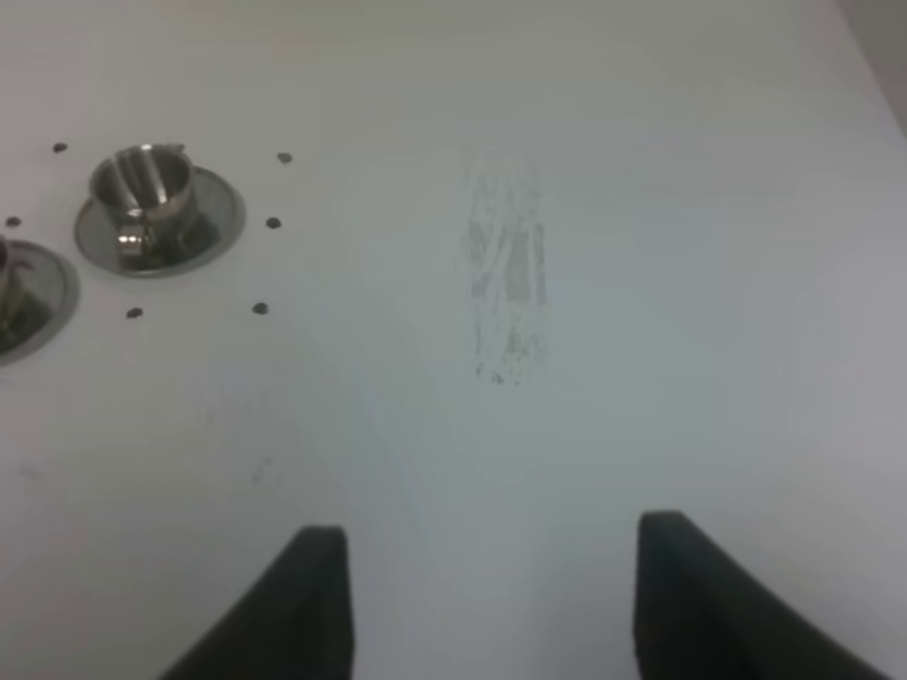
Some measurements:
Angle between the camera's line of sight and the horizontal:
50°
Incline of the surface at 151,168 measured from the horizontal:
44°
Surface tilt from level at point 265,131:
0°
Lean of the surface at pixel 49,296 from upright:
70°
